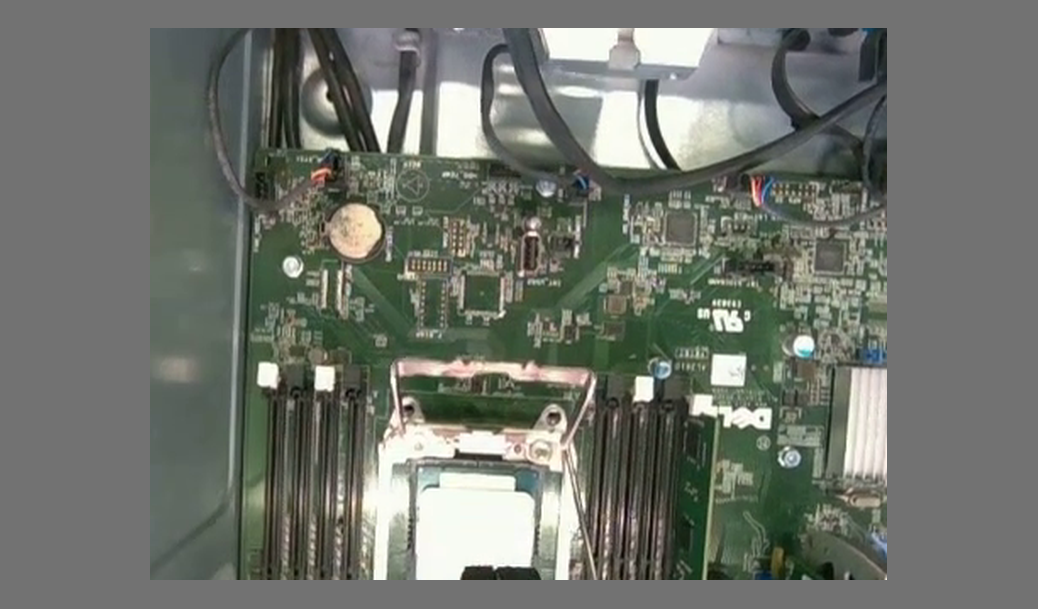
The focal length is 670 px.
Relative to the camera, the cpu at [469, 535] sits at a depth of 10 inches.
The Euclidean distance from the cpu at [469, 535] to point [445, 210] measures 5 inches.
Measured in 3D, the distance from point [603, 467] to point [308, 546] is 5 inches.
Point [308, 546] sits 10 inches from the camera.
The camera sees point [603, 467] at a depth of 10 inches.
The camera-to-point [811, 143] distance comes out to 11 inches.
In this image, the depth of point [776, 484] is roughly 11 inches.
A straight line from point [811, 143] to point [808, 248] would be 2 inches long.
